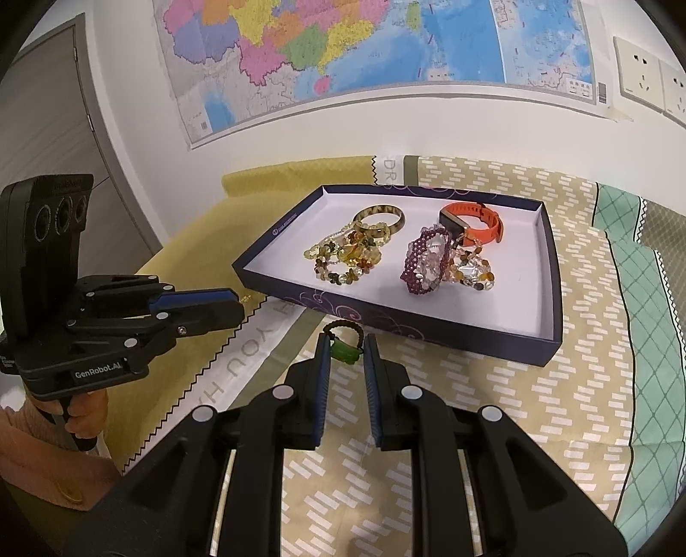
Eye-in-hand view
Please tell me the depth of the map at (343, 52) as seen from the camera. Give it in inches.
approx. 11.4 inches

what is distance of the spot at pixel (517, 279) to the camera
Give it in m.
approx. 0.197 metres

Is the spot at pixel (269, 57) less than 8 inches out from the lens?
no

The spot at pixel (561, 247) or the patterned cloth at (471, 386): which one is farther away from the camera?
the spot at pixel (561, 247)

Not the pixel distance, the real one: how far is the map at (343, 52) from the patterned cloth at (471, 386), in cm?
approx. 44.1 centimetres

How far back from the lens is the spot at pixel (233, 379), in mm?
approx. 192 millimetres

